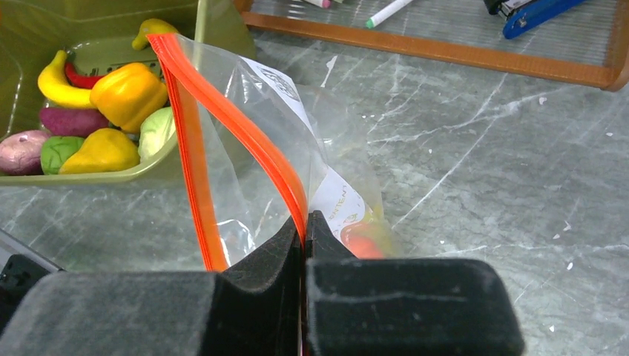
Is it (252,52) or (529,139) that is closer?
(529,139)

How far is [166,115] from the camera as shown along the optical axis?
0.356 meters

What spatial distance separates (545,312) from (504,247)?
75 mm

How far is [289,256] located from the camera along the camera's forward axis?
3.57 inches

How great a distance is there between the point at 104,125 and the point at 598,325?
627 mm

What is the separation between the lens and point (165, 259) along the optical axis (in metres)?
0.434

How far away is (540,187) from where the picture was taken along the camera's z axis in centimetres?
35.8

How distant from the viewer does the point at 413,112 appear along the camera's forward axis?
405mm

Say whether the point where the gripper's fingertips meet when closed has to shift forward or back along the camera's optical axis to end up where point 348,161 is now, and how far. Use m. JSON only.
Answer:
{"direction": "forward", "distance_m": 0.256}

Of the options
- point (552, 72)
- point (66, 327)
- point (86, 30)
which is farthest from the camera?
point (86, 30)

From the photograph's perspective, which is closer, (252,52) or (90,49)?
(252,52)

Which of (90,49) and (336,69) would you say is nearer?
(336,69)

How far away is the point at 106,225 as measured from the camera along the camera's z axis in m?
0.464

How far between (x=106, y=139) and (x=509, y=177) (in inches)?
18.83

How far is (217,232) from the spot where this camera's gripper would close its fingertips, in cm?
6.1

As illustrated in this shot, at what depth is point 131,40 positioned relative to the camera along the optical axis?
49.6 cm

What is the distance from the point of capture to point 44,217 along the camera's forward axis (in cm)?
49.1

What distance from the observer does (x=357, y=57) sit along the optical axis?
436 mm

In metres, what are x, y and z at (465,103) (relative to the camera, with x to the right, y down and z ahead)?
(0.179, -0.090, 0.394)

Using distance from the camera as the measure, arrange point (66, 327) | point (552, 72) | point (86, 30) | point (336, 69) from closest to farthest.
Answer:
point (66, 327) → point (552, 72) → point (336, 69) → point (86, 30)

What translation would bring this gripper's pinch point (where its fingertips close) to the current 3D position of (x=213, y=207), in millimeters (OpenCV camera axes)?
(-53, -2, 28)

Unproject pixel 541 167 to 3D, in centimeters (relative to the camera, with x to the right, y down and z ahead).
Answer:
(25.1, -1.0, 36.2)

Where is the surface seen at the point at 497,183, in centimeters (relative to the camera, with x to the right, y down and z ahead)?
(20.4, 0.8, 36.8)

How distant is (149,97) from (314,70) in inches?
8.62

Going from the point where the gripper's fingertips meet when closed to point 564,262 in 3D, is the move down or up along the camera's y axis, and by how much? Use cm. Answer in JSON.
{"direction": "down", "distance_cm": 7.2}

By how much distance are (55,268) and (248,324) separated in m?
0.579

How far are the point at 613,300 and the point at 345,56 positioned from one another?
1.338 ft
